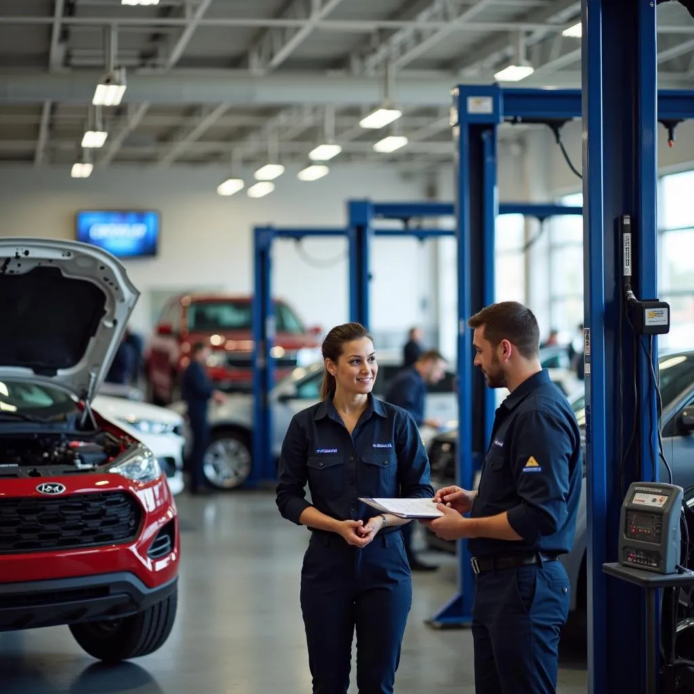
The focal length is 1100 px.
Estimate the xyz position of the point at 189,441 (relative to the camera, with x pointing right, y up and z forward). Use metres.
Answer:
(-1.78, -1.07, 12.48)

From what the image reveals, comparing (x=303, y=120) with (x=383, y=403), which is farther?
(x=303, y=120)

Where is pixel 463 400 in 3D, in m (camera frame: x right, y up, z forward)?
(0.69, -0.32, 6.58)

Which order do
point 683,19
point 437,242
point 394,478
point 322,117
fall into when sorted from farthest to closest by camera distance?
point 437,242, point 322,117, point 683,19, point 394,478

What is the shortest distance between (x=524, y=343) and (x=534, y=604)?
2.55 ft

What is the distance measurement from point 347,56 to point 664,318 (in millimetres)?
12168

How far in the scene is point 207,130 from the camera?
21.7 m

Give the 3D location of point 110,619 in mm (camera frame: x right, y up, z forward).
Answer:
(-1109, -1278, 5176)

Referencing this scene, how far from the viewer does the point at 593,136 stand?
13.7ft

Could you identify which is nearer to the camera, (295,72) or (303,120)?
(295,72)

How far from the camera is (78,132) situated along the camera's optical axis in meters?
21.2

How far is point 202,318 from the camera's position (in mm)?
16406

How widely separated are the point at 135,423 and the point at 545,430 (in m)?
7.09

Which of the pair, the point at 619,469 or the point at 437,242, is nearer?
the point at 619,469

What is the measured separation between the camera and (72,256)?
17.8 feet

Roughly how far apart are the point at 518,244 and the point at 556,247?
176 cm

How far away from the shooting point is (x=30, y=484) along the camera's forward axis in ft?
16.3

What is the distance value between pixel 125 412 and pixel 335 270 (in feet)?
52.7

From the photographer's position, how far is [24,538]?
16.0ft

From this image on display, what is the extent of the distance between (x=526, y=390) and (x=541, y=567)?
0.53 m

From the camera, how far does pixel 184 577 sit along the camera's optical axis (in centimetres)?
809

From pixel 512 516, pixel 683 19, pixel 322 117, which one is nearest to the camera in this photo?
pixel 512 516

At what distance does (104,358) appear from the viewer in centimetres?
593
